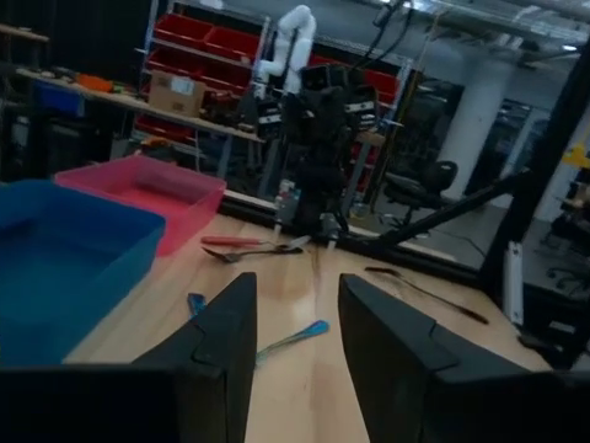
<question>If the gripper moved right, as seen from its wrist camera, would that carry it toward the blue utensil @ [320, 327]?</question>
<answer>Yes.</answer>
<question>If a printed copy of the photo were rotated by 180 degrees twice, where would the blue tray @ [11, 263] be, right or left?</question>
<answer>Left.</answer>
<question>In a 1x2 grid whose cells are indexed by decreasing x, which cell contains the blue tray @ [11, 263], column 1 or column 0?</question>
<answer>Column 1.</answer>
